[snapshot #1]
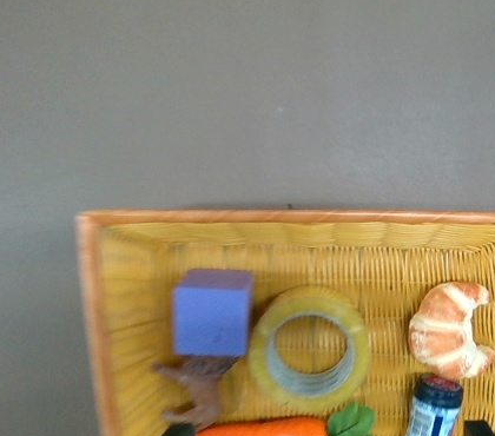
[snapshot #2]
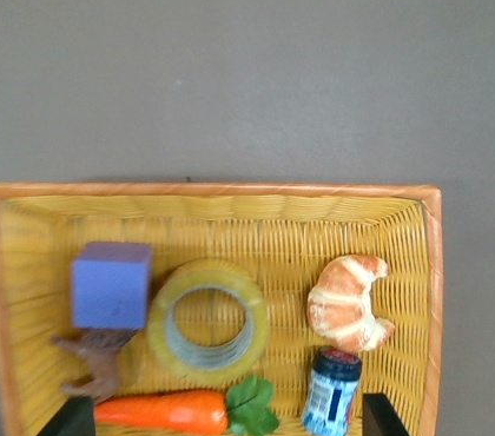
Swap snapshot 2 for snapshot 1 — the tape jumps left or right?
Right
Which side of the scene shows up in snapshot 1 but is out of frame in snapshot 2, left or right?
Left
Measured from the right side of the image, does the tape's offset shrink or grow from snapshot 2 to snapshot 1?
Shrink
